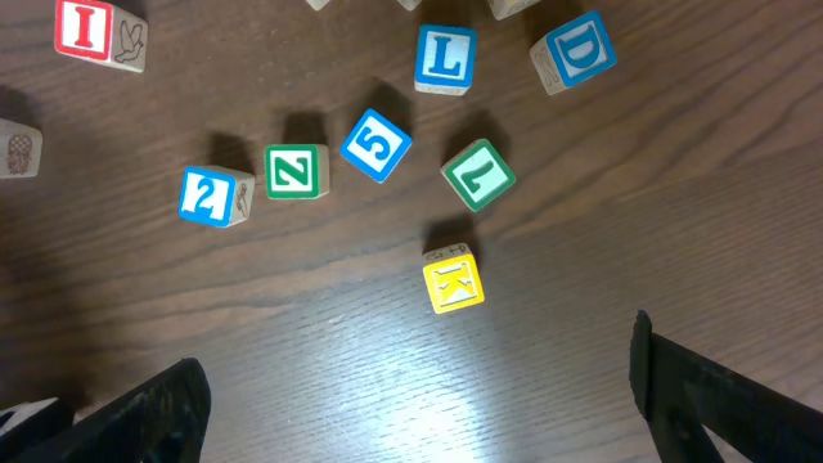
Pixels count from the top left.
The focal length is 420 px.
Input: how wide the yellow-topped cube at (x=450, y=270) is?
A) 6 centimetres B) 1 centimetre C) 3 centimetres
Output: C) 3 centimetres
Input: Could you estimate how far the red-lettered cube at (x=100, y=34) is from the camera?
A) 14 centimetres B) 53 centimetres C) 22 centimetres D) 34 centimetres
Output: C) 22 centimetres
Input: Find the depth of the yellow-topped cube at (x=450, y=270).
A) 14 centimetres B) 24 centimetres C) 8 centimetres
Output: B) 24 centimetres
